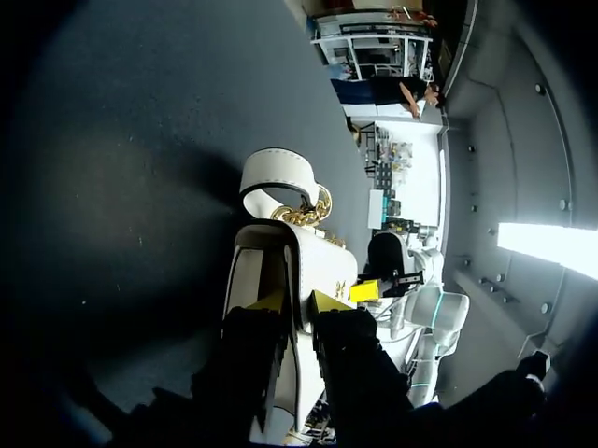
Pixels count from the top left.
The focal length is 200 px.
<question>The surface at <253, 286>: more than 30 cm from the lens or not?</question>
<answer>No.</answer>
<question>The surface at <211, 66>: more than 4 cm from the lens or not?</question>
<answer>Yes.</answer>
<question>The surface at <436, 185>: more than 200 cm from the lens or not?</question>
<answer>Yes.</answer>
<question>The surface at <230, 66>: more than 7 cm from the lens or not?</question>
<answer>Yes.</answer>
<question>The surface at <164, 233>: more than 10 cm from the lens or not?</question>
<answer>No.</answer>
<question>The surface at <192, 100>: more than 3.7 cm from the lens or not?</question>
<answer>Yes.</answer>
<question>the depth at the surface at <440, 111>?</question>
<answer>393.9 cm.</answer>
